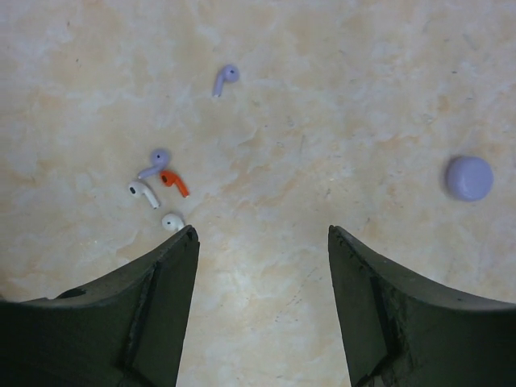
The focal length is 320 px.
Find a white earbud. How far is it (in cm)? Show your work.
Pixel: (139, 189)
Opposite edges: (130, 183), (159, 203)
Size in the image = √((159 − 130)² + (203 − 183)²) = 35 px
Actual size ≈ 3.0 cm
Depth = focal length × actual size / size in the image = 320 × 3.0 / 35 = 27.4 cm
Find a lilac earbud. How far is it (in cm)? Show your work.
Pixel: (230, 74)
Opposite edges: (213, 88), (236, 68)
Size in the image = √((236 − 213)² + (88 − 68)²) = 30 px
Actual size ≈ 2.8 cm
Depth = focal length × actual size / size in the image = 320 × 2.8 / 30 = 29.9 cm
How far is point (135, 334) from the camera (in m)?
0.078
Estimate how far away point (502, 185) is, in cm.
36.0
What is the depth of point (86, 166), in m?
0.280
